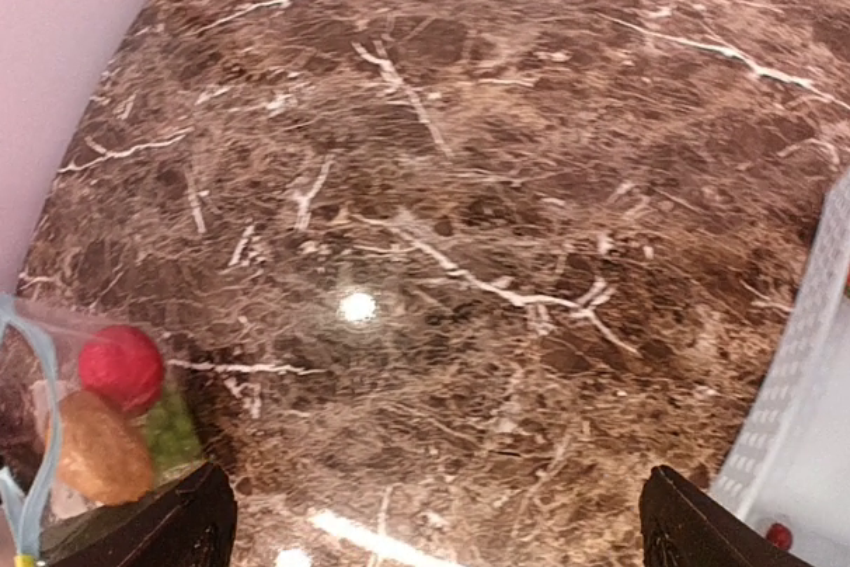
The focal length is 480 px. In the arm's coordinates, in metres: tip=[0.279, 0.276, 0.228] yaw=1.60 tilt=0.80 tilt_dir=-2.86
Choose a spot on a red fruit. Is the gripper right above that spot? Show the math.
Red fruit: at (138, 368)
Where the gripper would land: (524, 439)
Gap right in the image ~ -0.246 m
Gap up in the image ~ 0.038 m
Image right, in the arm's axes = (cos(yaw), sin(yaw)) = (cos(1.60), sin(1.60)) = (-0.029, 1.000)
Image up, in the arm's axes = (-sin(yaw), cos(yaw)) = (-1.000, -0.029)
Move = gap right * image right + gap up * image up = -0.246 * (-0.029, 1.000) + 0.038 * (-1.000, -0.029) = (-0.031, -0.247) m
Target = tip + move = (0.279, 0.276) + (-0.031, -0.247) = (0.248, 0.029) m
Length of the move = sqrt((-0.031)**2 + (-0.247)**2) = 0.249 m
Lined up (within 0.02 m)? 0.249 >= 0.02, so no
